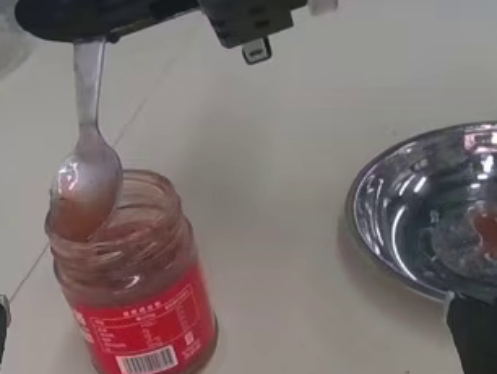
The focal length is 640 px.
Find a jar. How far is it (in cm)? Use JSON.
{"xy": [130, 282], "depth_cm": 23.2}
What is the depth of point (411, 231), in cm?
30.8
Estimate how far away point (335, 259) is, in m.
0.310
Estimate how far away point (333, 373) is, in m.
0.258
